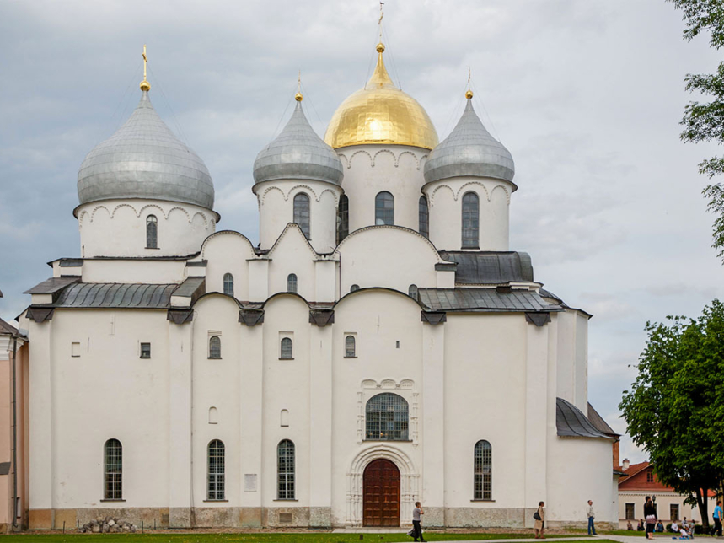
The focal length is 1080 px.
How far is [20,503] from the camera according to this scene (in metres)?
36.2

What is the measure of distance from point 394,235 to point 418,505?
13.0m

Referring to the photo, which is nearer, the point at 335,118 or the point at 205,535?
the point at 205,535

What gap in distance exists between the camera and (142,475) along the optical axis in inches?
1462

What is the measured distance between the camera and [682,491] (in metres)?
45.4

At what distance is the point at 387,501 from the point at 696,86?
1985cm

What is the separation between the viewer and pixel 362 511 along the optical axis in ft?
122

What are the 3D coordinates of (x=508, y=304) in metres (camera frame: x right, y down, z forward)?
(5.23, 1.19, 38.27)

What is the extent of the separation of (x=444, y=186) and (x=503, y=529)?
1397 centimetres

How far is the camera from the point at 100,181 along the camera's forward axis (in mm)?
41592

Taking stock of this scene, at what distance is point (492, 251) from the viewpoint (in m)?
42.1

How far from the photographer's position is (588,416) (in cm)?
4148

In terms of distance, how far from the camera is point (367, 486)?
37380 mm

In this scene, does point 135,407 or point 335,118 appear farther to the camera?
point 335,118

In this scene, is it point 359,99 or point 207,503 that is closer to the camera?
point 207,503

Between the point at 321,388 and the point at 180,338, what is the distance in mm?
5203

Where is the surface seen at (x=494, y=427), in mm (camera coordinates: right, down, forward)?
(4579, 5381, 37163)

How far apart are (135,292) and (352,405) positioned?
9.02 meters

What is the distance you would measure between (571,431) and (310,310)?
9.98 meters

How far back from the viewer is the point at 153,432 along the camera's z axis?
37408 mm

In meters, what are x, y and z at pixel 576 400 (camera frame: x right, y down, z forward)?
(8.06, 4.84, 40.37)
